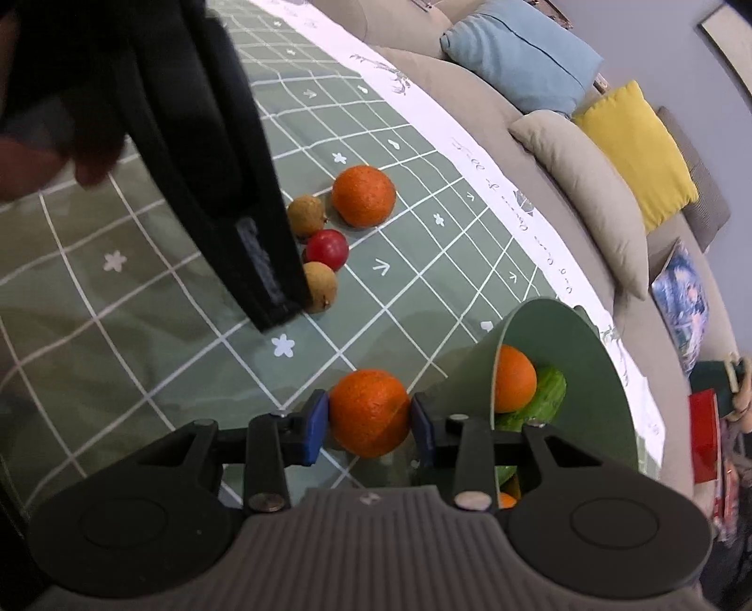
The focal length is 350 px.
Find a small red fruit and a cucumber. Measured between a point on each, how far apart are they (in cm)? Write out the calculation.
Small red fruit: at (327, 246), depth ≈ 20.7 cm
Cucumber: at (546, 399), depth ≈ 21.1 cm
Gap in the image plane ≈ 17.3 cm
Depth gap = 21.1 - 20.7 = 0.4 cm
Straight-line distance = sqrt(gap in the image plane^2 + depth gap^2) = sqrt(17.3^2 + 0.4^2) = 17.3 cm
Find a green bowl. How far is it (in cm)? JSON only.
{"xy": [557, 336], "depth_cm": 23.3}
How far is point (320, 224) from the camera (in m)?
0.217
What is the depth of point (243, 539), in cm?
4.5
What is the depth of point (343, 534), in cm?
4.7
